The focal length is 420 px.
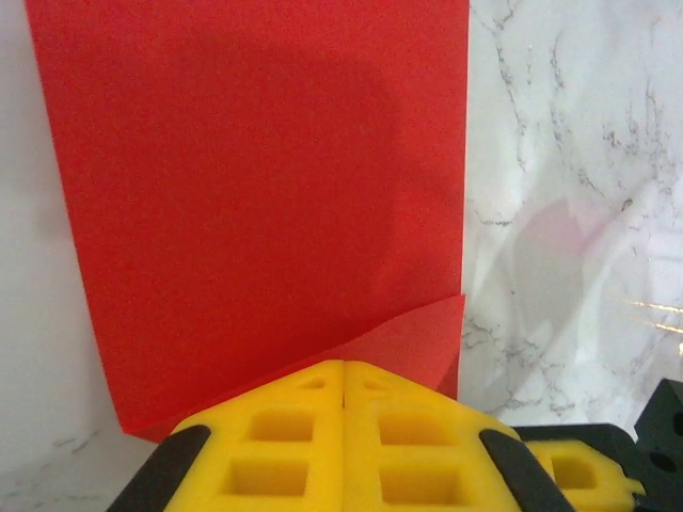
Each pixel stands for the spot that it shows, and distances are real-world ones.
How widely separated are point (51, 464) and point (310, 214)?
0.207 ft

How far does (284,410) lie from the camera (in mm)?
71

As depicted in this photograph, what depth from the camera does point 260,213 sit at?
0.082m

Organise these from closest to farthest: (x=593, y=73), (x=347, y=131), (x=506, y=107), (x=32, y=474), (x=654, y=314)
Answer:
(x=32, y=474)
(x=347, y=131)
(x=506, y=107)
(x=593, y=73)
(x=654, y=314)

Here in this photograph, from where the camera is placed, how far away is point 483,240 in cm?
13.7

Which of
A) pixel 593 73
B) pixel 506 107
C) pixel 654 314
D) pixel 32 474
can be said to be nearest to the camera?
pixel 32 474

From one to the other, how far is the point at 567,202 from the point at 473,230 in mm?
66

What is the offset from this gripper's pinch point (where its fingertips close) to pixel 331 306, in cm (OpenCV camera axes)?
(-0.3, -1.8, 0.0)

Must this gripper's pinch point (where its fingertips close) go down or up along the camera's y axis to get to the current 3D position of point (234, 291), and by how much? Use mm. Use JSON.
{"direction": "up", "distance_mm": 22}

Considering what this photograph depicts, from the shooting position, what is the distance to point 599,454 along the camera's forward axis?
4.39 inches

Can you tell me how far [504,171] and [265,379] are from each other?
10.3 cm

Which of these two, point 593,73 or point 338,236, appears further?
point 593,73

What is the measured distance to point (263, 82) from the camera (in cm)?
7.9

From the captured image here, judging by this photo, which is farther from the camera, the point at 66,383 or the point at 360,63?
the point at 360,63

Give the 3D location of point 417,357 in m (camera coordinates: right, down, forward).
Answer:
(0.021, 0.028, 0.113)

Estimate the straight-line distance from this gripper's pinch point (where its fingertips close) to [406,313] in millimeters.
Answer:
26

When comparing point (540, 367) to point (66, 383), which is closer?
point (66, 383)

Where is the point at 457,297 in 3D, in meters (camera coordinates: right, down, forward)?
(0.034, 0.013, 0.123)

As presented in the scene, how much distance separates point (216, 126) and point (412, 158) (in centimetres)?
5.1

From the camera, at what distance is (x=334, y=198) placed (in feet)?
0.303

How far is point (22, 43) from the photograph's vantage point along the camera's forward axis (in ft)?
0.193

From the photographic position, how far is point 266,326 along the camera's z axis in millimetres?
86

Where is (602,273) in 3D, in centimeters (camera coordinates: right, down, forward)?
(13.0, 1.0, 20.6)

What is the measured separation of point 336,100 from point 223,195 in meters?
0.033

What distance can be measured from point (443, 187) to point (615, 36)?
13.5cm

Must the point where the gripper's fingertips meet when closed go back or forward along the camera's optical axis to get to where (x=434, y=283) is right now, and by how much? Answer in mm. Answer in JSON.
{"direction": "forward", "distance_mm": 20}

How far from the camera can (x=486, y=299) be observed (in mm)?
143
